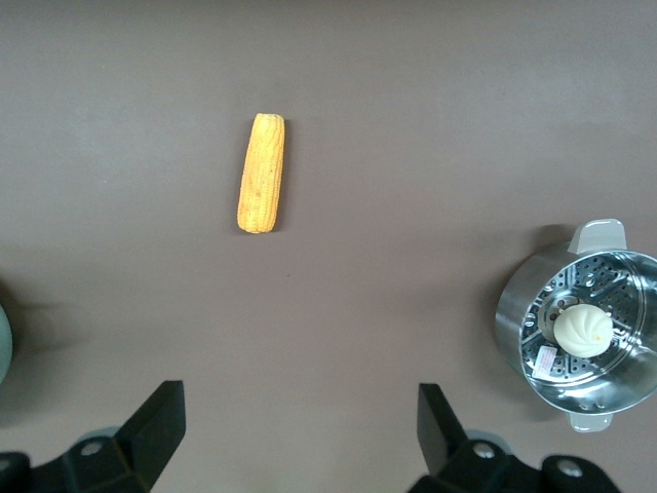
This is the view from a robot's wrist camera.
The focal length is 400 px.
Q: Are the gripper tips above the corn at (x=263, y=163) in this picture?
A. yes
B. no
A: B. no
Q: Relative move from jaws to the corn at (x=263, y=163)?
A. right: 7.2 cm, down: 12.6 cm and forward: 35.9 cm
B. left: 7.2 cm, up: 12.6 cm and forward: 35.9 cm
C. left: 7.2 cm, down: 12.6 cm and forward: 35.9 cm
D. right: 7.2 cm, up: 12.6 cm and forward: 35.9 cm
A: B. left: 7.2 cm, up: 12.6 cm and forward: 35.9 cm
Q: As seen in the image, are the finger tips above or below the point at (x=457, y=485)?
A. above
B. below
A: A. above
